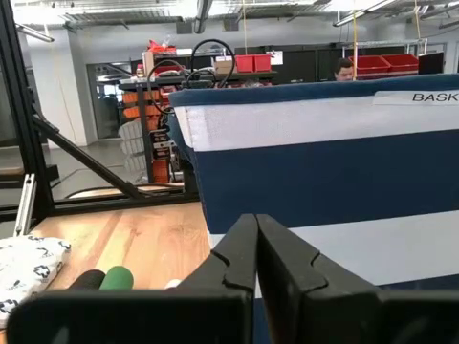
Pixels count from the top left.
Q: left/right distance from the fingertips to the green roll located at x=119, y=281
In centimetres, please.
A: left 14.5cm
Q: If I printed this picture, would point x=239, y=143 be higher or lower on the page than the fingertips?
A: higher
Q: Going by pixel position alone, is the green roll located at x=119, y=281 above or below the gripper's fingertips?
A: below
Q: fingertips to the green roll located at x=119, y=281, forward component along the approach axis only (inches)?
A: about 8.8in
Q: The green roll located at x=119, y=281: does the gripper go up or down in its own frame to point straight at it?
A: down
